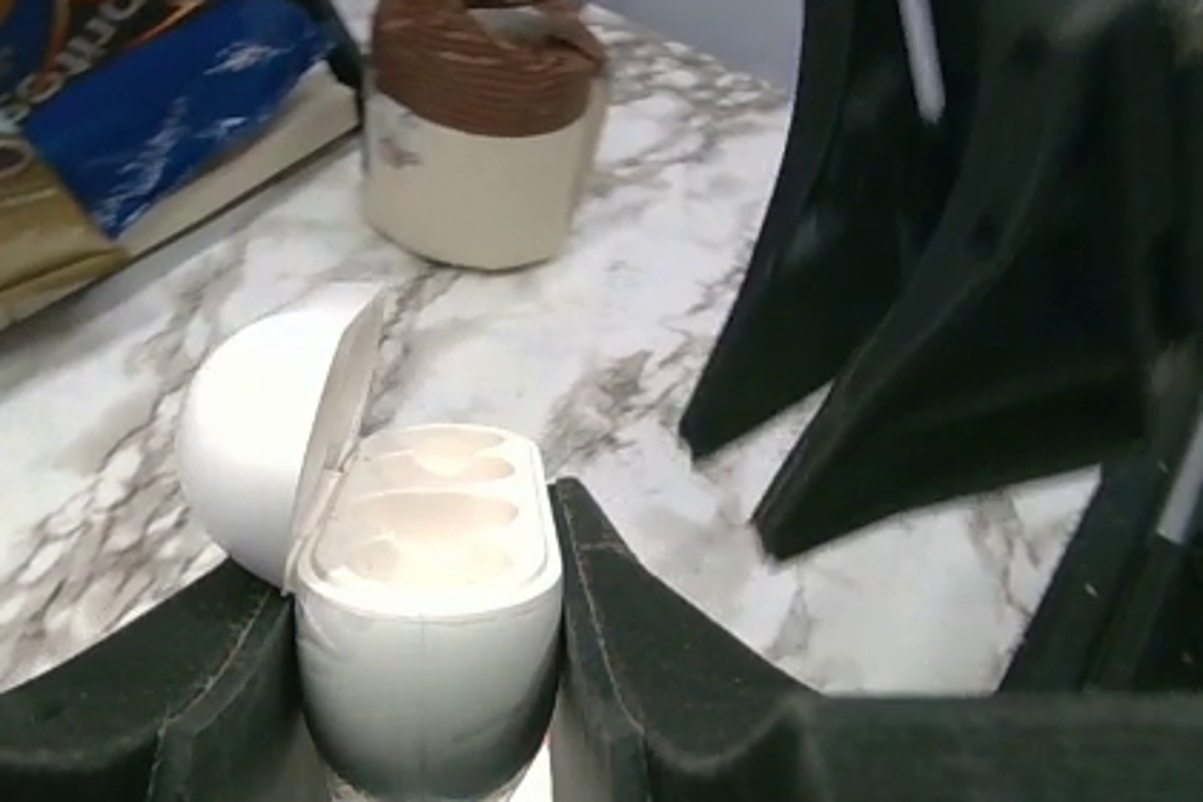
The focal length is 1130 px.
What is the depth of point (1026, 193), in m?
0.187
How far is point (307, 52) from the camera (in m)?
0.585
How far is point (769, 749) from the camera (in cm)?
3.9
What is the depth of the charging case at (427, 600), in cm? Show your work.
Actual size ≈ 4.7 cm
Endpoints: (275, 315), (520, 772)
Size in the image = √((520 - 275)² + (772 - 315)²) = 519 px
Depth = focal length × actual size / size in the image = 1130 × 4.7 / 519 = 10.2 cm
